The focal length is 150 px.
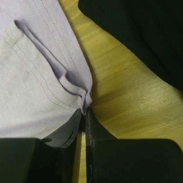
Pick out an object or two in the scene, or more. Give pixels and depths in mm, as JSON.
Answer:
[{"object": "hem", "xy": [81, 95], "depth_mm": 146}]

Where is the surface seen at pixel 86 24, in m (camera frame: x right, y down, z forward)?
(-0.005, -0.059, 0.132)

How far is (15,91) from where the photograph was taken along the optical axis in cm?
15.7

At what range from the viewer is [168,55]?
97 millimetres

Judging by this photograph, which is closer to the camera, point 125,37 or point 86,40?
point 125,37

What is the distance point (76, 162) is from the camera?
2.69 inches

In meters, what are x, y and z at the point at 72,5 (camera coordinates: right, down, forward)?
(-0.017, -0.075, 0.130)

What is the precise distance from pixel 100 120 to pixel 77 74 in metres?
0.051

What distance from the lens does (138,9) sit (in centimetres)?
9.3

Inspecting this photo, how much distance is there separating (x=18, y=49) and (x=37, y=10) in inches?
1.61

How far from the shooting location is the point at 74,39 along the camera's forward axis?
0.136m

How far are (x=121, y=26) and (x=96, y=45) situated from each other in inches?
1.53

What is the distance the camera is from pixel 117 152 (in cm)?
3.2

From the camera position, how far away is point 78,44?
13.6 centimetres

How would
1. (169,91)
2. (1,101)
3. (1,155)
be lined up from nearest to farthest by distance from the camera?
(1,155) < (169,91) < (1,101)

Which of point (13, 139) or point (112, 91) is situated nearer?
point (13, 139)

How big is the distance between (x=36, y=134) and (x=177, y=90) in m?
0.151

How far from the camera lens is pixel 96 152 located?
1.26 inches
